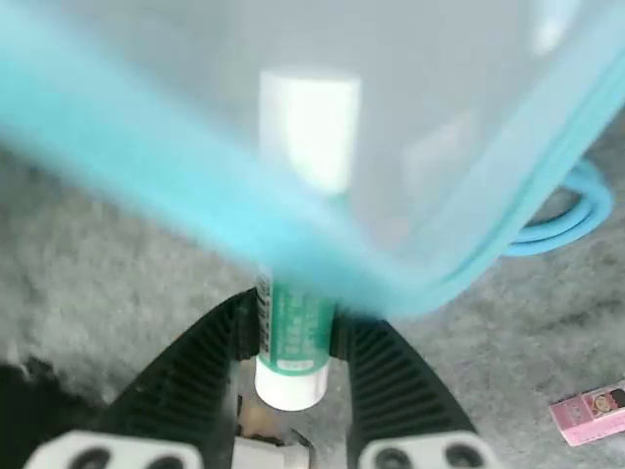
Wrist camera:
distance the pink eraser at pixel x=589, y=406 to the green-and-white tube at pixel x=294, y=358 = 0.20 metres
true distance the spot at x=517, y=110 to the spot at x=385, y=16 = 0.06 metres
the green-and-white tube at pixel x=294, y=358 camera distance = 0.12 metres
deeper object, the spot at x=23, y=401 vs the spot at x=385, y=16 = The spot at x=23, y=401
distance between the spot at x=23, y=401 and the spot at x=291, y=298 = 0.21 metres
